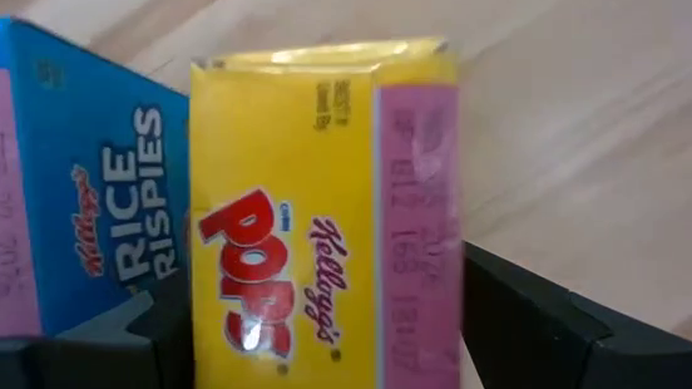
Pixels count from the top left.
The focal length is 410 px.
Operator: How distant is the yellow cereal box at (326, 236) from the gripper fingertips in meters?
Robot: Around 0.048 m.
